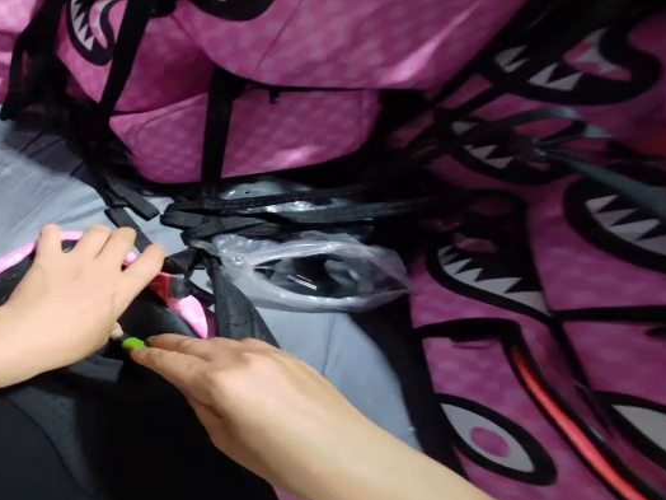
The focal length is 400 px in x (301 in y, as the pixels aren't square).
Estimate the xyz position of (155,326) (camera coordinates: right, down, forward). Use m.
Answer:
(-0.113, 0.081, 0.317)

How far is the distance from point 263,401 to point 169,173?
18.73 inches

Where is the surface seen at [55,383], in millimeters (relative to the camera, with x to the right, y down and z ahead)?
(-183, 146, 276)

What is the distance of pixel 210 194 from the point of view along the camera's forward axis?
0.61 m

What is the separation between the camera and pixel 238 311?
0.34 meters

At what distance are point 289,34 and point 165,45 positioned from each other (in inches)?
5.86

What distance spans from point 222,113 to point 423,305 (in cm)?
39.3

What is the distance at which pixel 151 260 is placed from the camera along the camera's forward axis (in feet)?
0.94

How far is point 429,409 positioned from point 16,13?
83.9 centimetres

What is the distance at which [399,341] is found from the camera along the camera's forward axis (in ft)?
2.22

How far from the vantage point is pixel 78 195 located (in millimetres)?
516

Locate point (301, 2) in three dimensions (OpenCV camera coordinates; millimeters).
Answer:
(-19, -283, 415)

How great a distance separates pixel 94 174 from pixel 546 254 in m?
0.51

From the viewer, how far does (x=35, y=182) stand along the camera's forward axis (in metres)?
0.49

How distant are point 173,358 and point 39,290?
0.10 m

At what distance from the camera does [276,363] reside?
0.24 m

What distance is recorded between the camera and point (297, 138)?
2.058 feet

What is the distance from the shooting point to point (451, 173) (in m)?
0.76
